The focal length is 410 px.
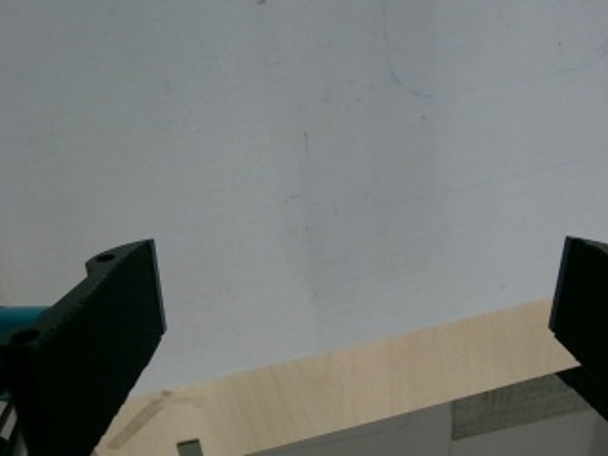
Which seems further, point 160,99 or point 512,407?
point 512,407

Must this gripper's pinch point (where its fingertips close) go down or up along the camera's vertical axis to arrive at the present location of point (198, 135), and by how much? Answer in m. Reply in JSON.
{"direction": "up", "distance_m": 0.067}

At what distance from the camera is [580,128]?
315 millimetres

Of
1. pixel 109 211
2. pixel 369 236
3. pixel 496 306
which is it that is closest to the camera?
pixel 109 211

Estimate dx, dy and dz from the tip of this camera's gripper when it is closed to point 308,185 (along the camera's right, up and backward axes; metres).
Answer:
(-0.007, 0.037, -0.186)

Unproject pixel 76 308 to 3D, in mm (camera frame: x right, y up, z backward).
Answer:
(-39, -14, -71)

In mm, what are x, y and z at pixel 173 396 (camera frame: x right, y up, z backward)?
(-119, -154, -379)

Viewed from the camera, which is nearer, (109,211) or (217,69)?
(217,69)

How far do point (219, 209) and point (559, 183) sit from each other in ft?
0.891

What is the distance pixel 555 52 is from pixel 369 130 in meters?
0.145

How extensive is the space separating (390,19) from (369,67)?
0.032m

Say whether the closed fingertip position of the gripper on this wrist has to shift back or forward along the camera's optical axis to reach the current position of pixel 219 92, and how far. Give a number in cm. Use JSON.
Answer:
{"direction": "forward", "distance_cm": 15.4}

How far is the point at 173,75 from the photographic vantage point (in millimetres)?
259

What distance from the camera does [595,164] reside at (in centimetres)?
33.0

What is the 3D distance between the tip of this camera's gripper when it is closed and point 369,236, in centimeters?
21.4

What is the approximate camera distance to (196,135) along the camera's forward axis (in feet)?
0.900

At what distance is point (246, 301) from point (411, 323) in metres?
0.147

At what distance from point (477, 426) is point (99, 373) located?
6.317 ft

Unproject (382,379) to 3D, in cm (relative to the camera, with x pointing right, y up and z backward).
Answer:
(7.9, -15.1, -41.0)

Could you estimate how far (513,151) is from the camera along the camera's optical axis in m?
0.313

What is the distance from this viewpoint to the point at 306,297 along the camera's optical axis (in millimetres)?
334

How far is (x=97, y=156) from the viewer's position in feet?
0.886

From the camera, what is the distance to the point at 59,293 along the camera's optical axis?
302mm

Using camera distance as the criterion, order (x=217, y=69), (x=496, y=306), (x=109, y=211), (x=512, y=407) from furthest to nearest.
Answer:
(x=512, y=407) → (x=496, y=306) → (x=109, y=211) → (x=217, y=69)

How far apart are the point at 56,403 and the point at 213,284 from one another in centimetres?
25.5

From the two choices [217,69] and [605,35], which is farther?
[605,35]

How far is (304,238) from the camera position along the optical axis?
0.314 metres
